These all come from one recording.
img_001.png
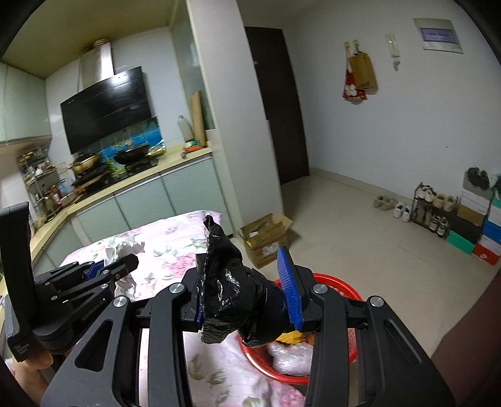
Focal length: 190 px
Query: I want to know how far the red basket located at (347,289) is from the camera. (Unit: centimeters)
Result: 28 centimeters.
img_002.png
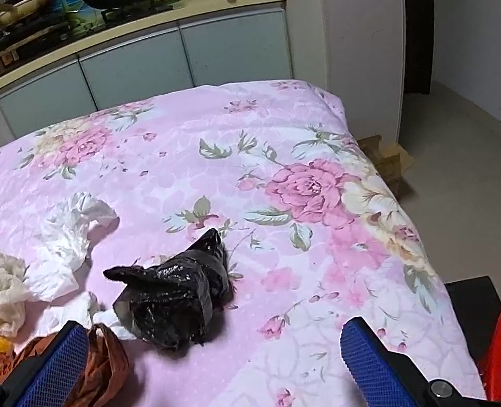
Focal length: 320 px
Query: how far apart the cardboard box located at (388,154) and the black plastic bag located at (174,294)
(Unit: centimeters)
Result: 106 centimeters.
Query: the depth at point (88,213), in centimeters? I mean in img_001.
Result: 100 centimeters.
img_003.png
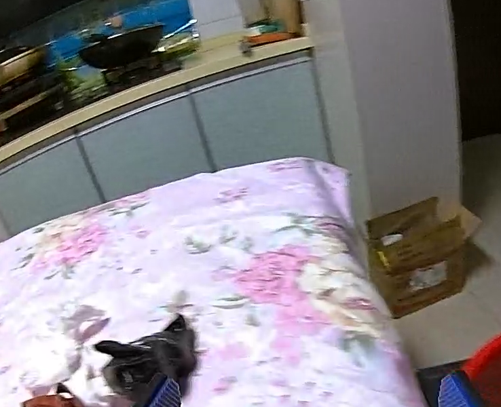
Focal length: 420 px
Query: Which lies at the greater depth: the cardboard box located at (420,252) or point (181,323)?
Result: The cardboard box located at (420,252).
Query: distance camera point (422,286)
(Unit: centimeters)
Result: 111 centimeters.
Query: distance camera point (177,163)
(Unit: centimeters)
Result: 129 centimeters.
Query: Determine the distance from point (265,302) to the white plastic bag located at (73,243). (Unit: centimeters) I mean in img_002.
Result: 15 centimeters.
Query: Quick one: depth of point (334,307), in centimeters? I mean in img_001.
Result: 6 centimeters.
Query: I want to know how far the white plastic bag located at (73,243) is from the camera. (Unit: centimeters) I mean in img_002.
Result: 22 centimeters.
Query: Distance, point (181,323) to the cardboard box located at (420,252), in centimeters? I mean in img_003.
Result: 91 centimeters.
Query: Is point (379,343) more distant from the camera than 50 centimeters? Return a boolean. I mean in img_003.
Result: False
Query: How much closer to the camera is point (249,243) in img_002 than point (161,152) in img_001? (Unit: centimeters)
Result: 137 centimeters.
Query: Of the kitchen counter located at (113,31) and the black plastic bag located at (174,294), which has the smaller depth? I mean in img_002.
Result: The black plastic bag.
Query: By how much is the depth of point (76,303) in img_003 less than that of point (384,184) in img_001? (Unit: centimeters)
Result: 116 centimeters.
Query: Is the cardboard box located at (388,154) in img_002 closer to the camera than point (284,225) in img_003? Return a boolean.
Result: False
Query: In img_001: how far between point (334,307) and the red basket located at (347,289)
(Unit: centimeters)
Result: 27 centimeters.
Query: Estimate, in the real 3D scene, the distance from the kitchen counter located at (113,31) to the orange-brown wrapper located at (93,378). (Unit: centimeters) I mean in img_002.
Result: 110 centimeters.
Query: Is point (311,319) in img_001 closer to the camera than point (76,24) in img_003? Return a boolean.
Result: True
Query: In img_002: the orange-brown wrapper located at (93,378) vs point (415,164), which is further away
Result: Point (415,164).
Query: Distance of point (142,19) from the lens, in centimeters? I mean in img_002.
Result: 91 centimeters.
